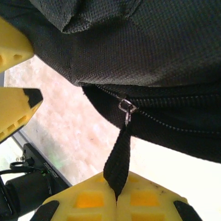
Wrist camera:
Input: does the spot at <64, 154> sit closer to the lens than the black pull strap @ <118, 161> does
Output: no
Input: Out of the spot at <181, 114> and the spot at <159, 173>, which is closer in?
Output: the spot at <181, 114>
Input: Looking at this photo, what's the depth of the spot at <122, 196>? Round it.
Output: approx. 0.07 metres
